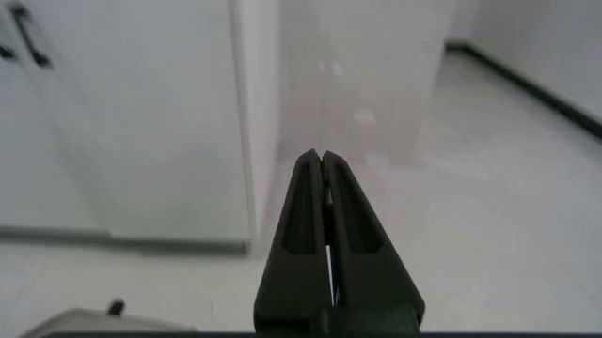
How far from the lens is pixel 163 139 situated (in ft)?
2.214

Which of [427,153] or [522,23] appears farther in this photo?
[522,23]

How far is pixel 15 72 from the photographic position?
60.2 cm

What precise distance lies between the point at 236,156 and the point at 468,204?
36.78 inches

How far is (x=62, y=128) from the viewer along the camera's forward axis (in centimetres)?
67.6

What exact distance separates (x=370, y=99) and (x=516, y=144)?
2.812 feet

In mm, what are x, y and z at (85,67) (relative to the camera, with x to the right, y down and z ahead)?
(-408, -199, 581)

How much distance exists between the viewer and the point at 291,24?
1071mm

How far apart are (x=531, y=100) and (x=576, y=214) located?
1.064 metres

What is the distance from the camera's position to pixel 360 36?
1.085 meters

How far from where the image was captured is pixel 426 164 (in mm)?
1340

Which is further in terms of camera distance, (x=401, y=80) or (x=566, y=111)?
(x=566, y=111)

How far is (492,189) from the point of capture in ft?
4.041

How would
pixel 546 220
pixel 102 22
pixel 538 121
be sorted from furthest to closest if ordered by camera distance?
1. pixel 538 121
2. pixel 546 220
3. pixel 102 22

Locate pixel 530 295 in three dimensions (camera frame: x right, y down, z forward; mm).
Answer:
(674, 363, 879)

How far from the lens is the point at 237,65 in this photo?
1.840 feet

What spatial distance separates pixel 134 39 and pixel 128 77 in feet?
0.256

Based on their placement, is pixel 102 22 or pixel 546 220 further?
pixel 546 220

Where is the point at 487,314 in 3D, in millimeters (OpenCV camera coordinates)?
(517, 394, 826)

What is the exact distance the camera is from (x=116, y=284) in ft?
2.741

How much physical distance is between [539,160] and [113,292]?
176.9 centimetres

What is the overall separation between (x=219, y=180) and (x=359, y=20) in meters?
0.750

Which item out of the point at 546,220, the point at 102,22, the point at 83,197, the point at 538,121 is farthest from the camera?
the point at 538,121
